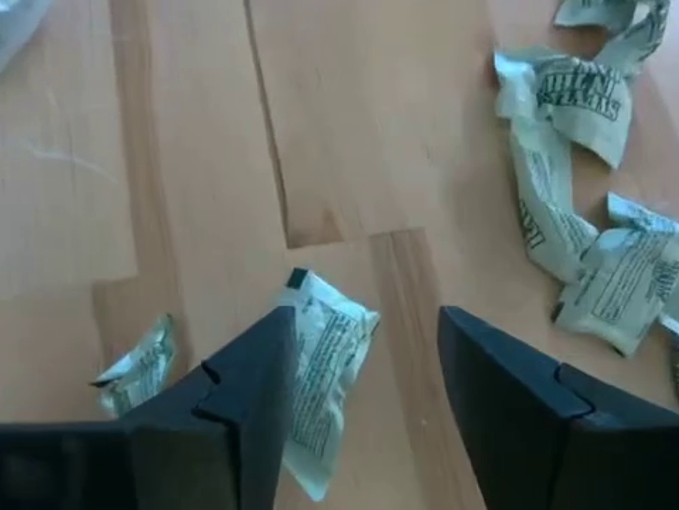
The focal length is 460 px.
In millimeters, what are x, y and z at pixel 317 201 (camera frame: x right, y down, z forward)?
(-7, -16, 142)

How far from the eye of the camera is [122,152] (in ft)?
0.451

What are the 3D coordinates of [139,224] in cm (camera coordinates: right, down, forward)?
(-5.8, -0.9, 13.4)

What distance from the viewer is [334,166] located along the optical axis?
0.145 m

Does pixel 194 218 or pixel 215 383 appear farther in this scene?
pixel 194 218

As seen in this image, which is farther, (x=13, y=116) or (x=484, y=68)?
(x=484, y=68)

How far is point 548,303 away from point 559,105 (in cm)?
6.4

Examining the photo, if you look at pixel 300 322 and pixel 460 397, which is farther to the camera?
pixel 300 322

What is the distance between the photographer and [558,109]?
150 mm

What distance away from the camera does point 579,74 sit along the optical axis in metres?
0.147

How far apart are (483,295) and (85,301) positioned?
0.116 meters

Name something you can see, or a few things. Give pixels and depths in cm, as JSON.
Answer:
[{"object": "wrapper", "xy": [318, 376], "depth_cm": 12.2}]

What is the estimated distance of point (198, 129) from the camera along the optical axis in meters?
0.142

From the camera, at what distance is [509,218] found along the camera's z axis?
14.9 centimetres

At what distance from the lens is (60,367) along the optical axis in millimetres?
123

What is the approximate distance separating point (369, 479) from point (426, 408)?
0.025m

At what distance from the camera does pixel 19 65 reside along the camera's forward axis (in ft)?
0.456

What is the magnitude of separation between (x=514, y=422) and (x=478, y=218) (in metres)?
0.086
